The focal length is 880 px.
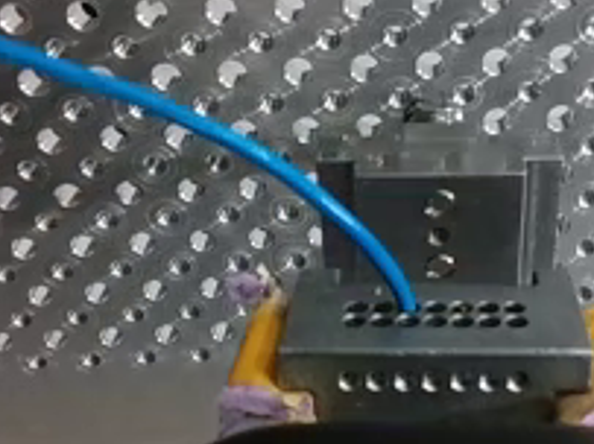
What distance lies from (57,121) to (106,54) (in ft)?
0.10

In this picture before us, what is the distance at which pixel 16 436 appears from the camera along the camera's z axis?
1.208 feet

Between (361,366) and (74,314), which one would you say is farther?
(74,314)

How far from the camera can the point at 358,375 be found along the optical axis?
0.415 ft

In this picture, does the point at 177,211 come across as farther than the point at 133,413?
No

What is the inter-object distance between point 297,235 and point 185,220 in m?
0.04

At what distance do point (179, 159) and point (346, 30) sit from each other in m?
0.07

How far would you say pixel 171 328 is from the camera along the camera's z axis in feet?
1.09

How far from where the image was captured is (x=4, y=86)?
11.15 inches

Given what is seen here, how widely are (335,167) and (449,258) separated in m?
0.03

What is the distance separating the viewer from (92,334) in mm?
335

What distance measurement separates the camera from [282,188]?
293mm

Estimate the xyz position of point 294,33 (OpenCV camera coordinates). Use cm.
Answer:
(-0.1, -5.6, 26.2)

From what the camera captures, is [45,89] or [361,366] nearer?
[361,366]

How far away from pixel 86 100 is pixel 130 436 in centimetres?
14.6

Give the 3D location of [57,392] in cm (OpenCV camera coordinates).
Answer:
(-8.9, 6.4, 35.3)

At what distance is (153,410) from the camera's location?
13.90 inches

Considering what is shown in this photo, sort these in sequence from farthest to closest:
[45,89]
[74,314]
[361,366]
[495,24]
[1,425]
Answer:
[1,425]
[74,314]
[45,89]
[495,24]
[361,366]

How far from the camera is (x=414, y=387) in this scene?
4.94 inches

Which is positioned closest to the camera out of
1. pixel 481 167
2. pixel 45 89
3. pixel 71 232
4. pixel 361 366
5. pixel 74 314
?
pixel 361 366

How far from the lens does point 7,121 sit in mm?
290

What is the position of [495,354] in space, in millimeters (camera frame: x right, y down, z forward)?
(28, 19, 121)
